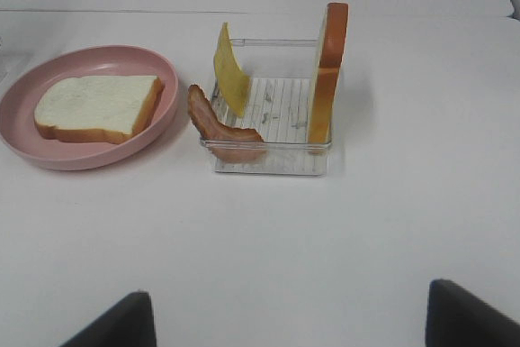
Distance from the jaw tips to the bacon strip along the approach axis, in metres?
Answer:
0.344m
how far sideways is the bacon strip from the tool tip
Use metres.
Answer:
0.064m left
